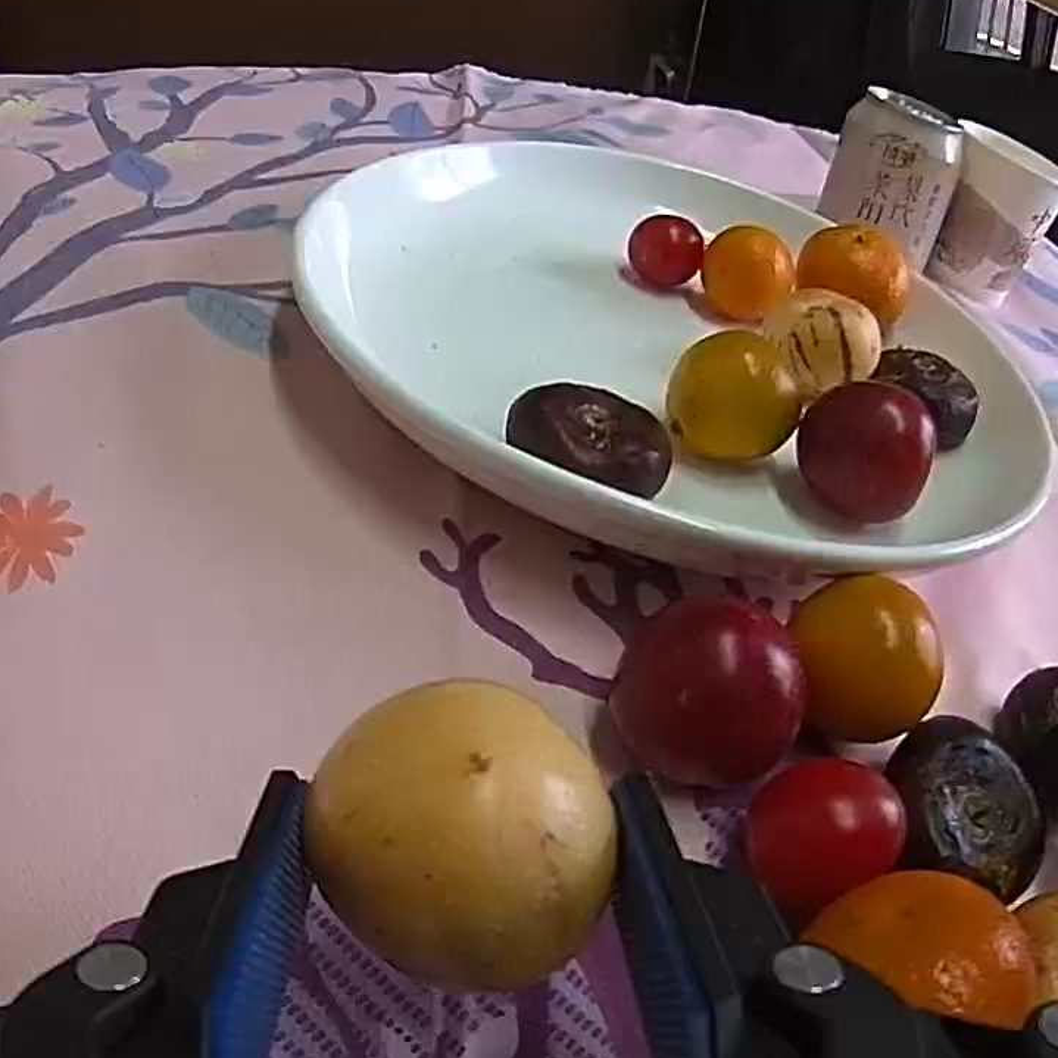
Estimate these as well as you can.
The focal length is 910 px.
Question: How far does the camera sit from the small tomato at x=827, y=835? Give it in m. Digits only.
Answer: 0.149

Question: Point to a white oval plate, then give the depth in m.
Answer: x=453, y=296, 0.299m

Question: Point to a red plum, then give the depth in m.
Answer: x=708, y=692, 0.161m

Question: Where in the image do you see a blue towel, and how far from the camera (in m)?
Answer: no blue towel in this image

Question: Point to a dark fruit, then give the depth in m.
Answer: x=967, y=807, 0.161m

